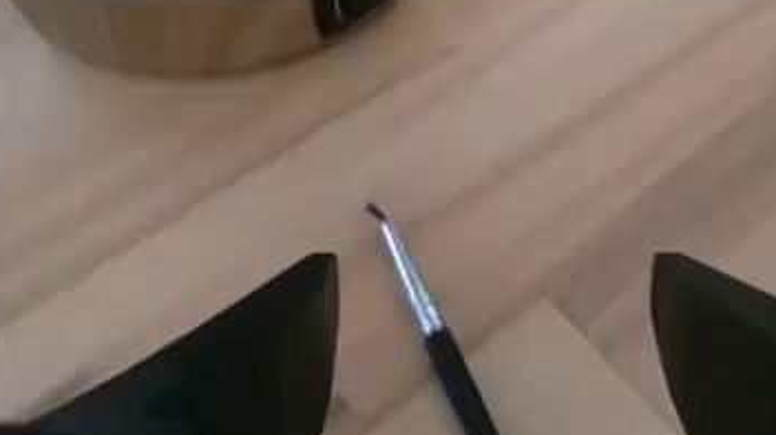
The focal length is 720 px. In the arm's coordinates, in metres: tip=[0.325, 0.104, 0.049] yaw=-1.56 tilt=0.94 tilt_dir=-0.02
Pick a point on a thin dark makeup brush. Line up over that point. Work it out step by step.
Thin dark makeup brush: pixel (452, 358)
Where the gripper would land: (472, 390)
Gap right in the image ≈ -0.005 m
Gap up in the image ≈ 0.006 m
Image right, in the arm's axes = (cos(yaw), sin(yaw)) = (cos(-1.56), sin(-1.56)) = (0.011, -1.000)
Image up, in the arm's axes = (-sin(yaw), cos(yaw)) = (1.000, 0.011)
Move = gap right × image right + gap up × image up = -0.005 × (0.011, -1.000) + 0.006 × (1.000, 0.011) = (0.006, 0.005) m
Goal = tip + move = (0.325, 0.104) + (0.006, 0.005) = (0.331, 0.109) m
Length of the move = √(0.006² + 0.005²) = 0.008 m
Already lined up (within 0.02 m)? 0.008 < 0.02, so yes
